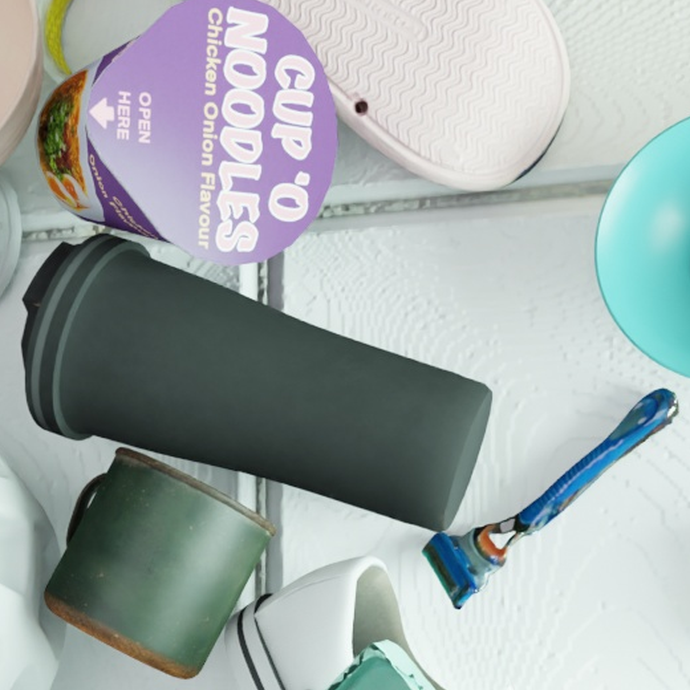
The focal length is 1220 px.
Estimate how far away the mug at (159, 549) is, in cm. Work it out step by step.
Edge pixels: (69, 518), (236, 607)
True span parallel to the image plane ≈ 8.9 cm
Span in the image = √((236 − 69)² + (607 − 518)²) = 189 px
Depth = focal length × true span ÷ span in the image = 1220 × 8.9 ÷ 189 = 57.4 cm
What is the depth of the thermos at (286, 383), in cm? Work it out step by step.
Edge pixels: (25, 315), (482, 446)
True span parallel to the image plane ≈ 23.2 cm
Span in the image = √((482 − 25)² + (446 − 315)²) = 475 px
Depth = focal length × true span ÷ span in the image = 1220 × 23.2 ÷ 475 = 59.6 cm
